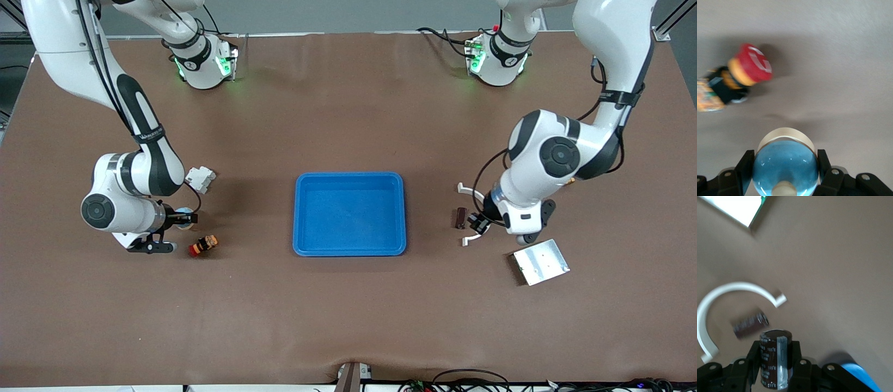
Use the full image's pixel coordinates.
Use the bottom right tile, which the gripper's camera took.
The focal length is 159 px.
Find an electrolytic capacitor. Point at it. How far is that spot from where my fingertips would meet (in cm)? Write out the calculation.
Where the fingertips would meet: pixel (776, 355), depth ≈ 16.4 cm
Electrolytic capacitor: pixel (774, 359), depth ≈ 13.3 cm
Ahead = object depth − fingertip depth = 13.3 − 16.4 = -3.1 cm
Right of the fingertips ≈ 0.1 cm
Down from the fingertips ≈ -0.8 cm
Straight-line distance = √(ahead² + right² + down²) = √((-3.1)² + 0.1² + (-0.8)²) = 3.2 cm
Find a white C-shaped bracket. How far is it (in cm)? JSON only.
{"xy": [705, 305], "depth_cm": 28.5}
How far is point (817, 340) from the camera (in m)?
0.332
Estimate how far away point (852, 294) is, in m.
0.319
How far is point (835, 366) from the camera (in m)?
0.109
